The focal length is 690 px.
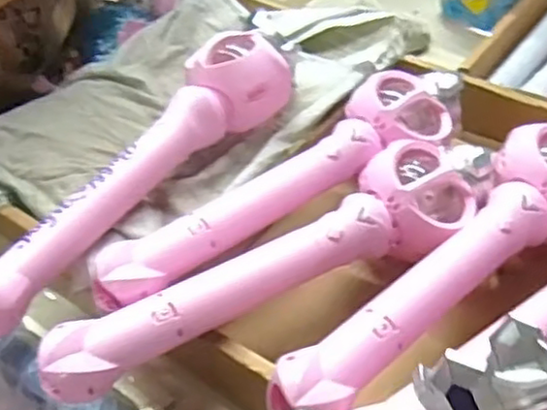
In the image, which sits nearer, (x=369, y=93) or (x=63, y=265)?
(x=63, y=265)

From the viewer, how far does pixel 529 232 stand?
19.77 inches

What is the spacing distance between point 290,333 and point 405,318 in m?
0.13

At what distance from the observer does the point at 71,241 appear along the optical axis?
0.51 meters

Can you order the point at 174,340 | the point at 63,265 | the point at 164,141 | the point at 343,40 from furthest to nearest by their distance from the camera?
the point at 343,40 → the point at 164,141 → the point at 63,265 → the point at 174,340

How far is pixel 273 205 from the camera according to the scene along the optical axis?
1.747ft

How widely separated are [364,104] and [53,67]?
1.126 ft

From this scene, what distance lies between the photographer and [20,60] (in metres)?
0.71

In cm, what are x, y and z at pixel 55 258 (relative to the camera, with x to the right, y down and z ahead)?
(-15.7, 3.9, 50.1)

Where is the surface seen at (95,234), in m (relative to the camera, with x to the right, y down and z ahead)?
(-0.135, 0.022, 0.527)

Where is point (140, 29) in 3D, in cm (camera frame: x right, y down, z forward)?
(-13.4, -17.7, 70.2)

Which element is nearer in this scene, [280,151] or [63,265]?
[63,265]

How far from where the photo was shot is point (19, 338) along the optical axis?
1.710ft

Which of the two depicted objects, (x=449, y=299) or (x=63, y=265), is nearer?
(x=449, y=299)

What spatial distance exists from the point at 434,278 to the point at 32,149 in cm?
36.4

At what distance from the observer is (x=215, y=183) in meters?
0.60

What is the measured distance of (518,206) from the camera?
0.50m

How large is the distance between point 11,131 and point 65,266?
170 millimetres

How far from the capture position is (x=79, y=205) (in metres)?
0.52

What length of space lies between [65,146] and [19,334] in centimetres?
17.5

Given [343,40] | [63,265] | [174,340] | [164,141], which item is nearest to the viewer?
[174,340]

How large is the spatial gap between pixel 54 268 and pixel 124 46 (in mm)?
274

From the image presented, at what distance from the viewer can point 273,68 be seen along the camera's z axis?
597 mm
